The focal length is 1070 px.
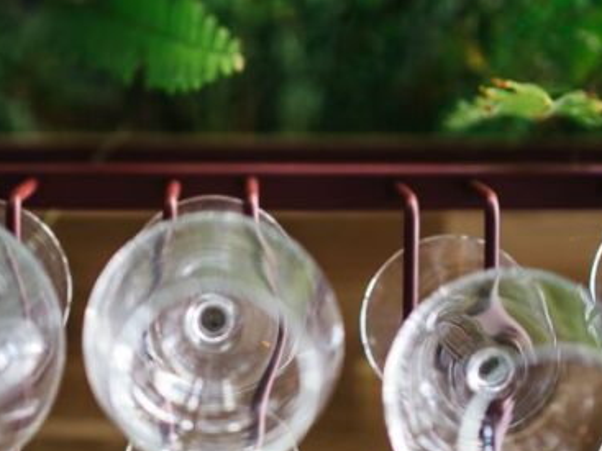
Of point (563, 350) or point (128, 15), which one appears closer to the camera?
point (563, 350)

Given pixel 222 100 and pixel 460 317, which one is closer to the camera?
pixel 460 317

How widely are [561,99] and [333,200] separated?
0.45ft

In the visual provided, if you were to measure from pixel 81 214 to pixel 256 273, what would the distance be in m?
0.20

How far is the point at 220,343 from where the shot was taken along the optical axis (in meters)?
0.51

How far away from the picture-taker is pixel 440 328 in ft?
1.70

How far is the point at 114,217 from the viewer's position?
2.19 feet

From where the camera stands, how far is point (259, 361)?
1.68 ft

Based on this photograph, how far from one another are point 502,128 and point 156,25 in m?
0.28

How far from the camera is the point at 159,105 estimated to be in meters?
0.90

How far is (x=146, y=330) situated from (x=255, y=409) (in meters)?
0.06

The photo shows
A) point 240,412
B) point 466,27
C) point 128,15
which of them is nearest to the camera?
point 240,412

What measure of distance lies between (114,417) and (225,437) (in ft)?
0.18

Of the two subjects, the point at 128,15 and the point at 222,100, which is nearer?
the point at 128,15

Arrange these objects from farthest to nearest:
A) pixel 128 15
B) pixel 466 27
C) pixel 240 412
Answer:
pixel 466 27, pixel 128 15, pixel 240 412

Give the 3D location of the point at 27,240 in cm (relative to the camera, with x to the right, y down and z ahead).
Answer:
(-16, 1, 61)

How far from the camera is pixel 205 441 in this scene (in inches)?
19.7

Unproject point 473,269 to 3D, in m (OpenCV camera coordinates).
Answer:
(0.10, 0.02, 0.62)

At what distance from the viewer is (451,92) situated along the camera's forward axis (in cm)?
87

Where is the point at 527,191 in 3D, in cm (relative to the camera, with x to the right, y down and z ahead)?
(13, -2, 62)

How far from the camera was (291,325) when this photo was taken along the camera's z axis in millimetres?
503

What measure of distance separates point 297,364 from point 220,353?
0.12 feet

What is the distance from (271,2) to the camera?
35.8 inches
